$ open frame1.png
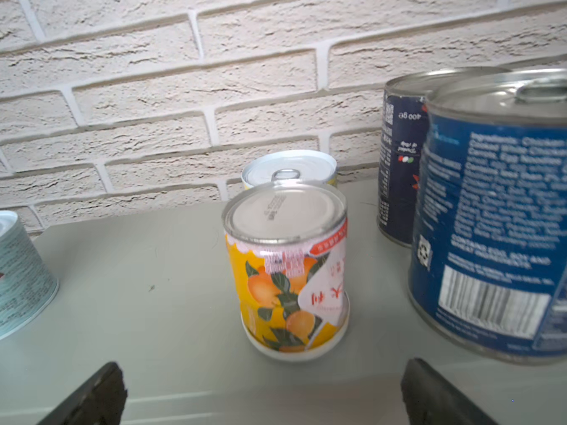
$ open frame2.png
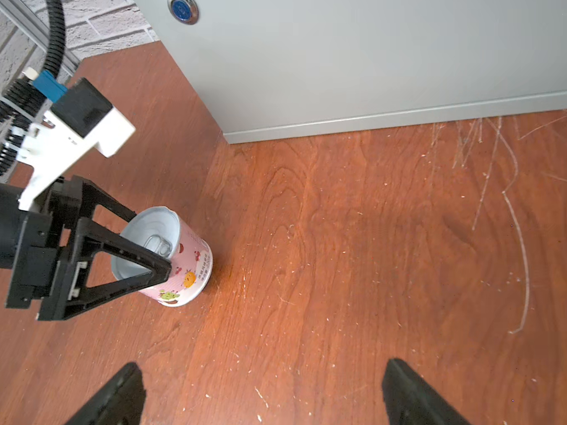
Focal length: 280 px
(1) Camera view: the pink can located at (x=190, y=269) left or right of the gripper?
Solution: Easy: left.
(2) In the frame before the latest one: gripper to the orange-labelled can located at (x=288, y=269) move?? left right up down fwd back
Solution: Looks like 1.3 cm to the right, 0.9 cm up and 4.2 cm forward.
